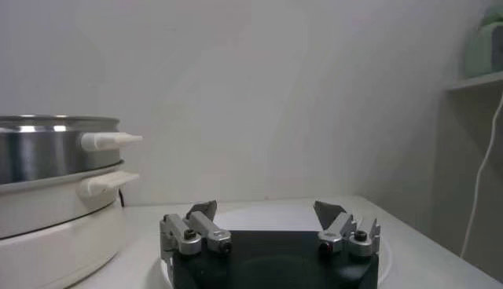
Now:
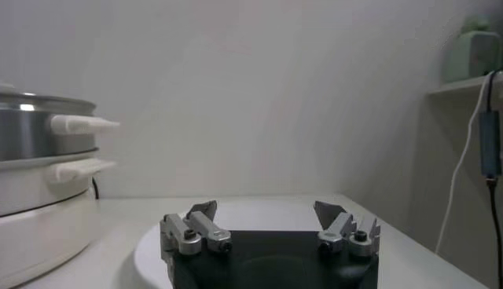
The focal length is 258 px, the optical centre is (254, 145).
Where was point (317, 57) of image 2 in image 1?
[329, 60]
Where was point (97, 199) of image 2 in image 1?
[123, 208]
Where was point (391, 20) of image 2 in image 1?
[404, 18]
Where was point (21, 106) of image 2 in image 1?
[55, 127]
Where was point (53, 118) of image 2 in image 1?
[83, 136]
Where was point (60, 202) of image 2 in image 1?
[92, 213]
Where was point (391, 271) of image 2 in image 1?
[412, 276]
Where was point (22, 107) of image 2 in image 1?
[55, 128]
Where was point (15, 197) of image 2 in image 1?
[52, 211]
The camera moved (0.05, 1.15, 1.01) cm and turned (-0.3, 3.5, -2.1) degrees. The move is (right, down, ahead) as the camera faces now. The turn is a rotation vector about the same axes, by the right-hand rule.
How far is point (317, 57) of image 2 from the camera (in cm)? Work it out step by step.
Match in image 1: (329, 60)
Lens distortion: small
Corrected for the turn = (329, 60) rotated by (0.3, -3.5, 2.1) degrees = (315, 62)
Disparity in y = 62 - 57 = 5 px, too small to triangulate
Estimated depth ≈ 69.0 cm
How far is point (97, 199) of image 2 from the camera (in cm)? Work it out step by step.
Match in image 1: (123, 208)
Lens distortion: small
Corrected for the turn = (123, 208) rotated by (0.3, -3.5, 2.1) degrees = (100, 203)
Disparity in y = 203 - 199 = 4 px, too small to triangulate
Estimated depth ≈ 67.2 cm
